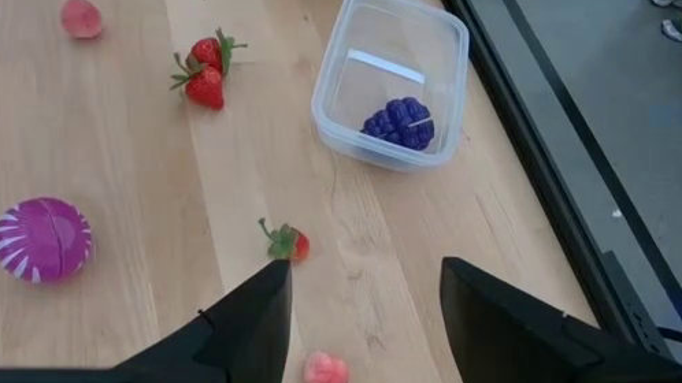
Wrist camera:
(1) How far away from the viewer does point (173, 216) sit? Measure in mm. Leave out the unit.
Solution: 329
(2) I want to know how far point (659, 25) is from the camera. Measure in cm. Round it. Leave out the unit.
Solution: 220
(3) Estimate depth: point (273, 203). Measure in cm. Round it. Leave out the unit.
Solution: 36
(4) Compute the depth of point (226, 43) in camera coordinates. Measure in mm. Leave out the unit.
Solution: 385
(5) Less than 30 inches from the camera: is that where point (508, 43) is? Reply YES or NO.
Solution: NO
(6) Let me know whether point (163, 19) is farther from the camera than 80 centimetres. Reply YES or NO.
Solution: NO
